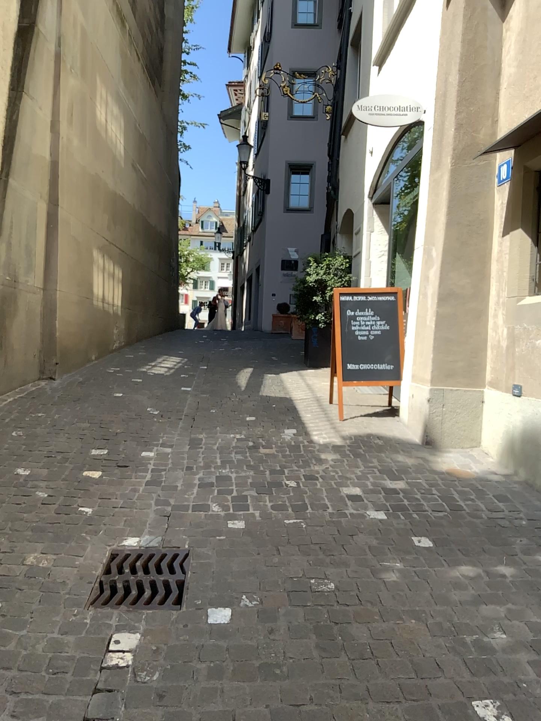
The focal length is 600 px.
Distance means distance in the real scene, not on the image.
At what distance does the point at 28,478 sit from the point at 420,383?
292cm

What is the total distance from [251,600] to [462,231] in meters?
3.20

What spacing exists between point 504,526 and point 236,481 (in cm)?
156

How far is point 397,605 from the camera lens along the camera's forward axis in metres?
2.41

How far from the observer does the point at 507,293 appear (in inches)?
173

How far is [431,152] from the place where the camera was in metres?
4.87

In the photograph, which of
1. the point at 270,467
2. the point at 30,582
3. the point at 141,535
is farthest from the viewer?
the point at 270,467

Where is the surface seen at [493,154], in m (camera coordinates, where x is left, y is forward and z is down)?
(-1.60, 4.37, -1.47)

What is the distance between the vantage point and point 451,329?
14.9 feet

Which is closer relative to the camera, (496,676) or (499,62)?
(496,676)

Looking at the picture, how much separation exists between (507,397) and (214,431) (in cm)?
225

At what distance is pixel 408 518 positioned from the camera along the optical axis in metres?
3.25

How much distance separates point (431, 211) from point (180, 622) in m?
3.68

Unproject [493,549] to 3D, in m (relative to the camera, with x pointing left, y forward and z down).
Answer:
(-1.07, 2.91, 0.92)

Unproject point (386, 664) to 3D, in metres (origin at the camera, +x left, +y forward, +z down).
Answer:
(-0.39, 2.05, 1.04)

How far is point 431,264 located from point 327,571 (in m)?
2.82

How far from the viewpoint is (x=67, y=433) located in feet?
14.7

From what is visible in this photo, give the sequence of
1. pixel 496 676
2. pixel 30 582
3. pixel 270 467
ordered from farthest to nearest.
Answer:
pixel 270 467, pixel 30 582, pixel 496 676

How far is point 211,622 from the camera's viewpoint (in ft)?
7.48

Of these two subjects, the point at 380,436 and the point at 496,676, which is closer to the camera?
the point at 496,676

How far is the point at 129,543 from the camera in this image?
2.85 meters

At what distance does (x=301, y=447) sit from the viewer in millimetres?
4488

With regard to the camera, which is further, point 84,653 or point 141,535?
point 141,535
